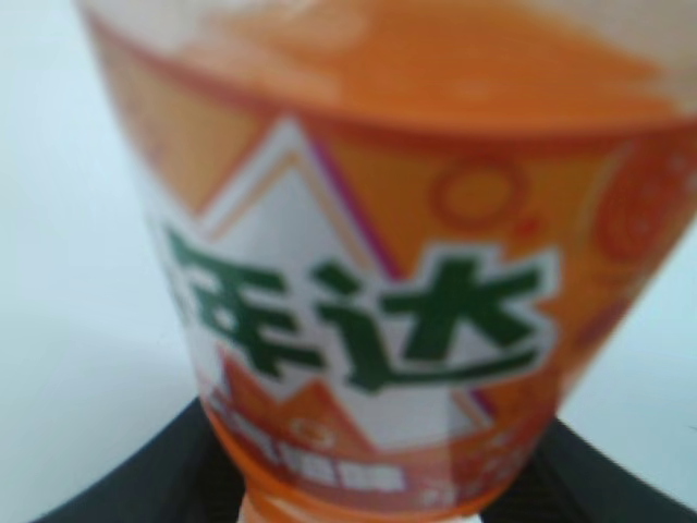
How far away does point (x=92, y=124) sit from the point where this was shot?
Around 26.0 cm.
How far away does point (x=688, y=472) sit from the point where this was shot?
Around 17.3 cm.
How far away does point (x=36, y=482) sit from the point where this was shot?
Around 16.3 cm.
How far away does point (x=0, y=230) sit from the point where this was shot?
Around 22.7 cm.
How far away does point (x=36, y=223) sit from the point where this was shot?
Around 22.9 cm.
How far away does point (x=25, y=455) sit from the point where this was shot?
Around 16.8 cm.
